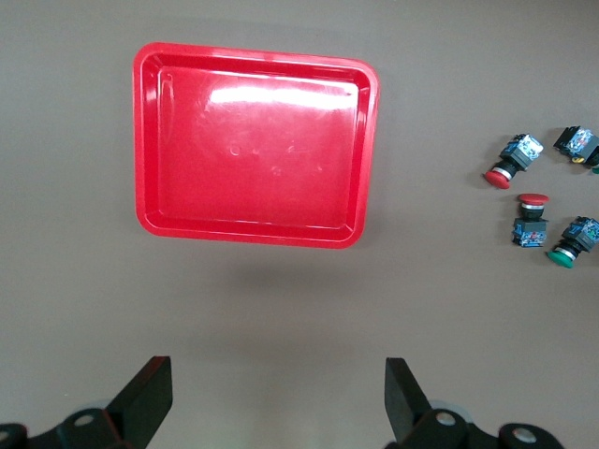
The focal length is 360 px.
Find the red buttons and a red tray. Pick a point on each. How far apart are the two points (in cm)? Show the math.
Red buttons: at (513, 161), depth: about 51.5 cm
Red tray: at (255, 143), depth: about 52.9 cm
Difference in the image plane: about 37.2 cm
Depth difference = 52.9 - 51.5 = 1.4 cm
Straight-line distance = sqrt(difference in the image plane^2 + depth difference^2) = sqrt(37.2^2 + 1.4^2) = 37.2 cm
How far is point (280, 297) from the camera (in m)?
0.585
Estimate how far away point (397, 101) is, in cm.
52.1
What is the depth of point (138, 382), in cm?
12.6
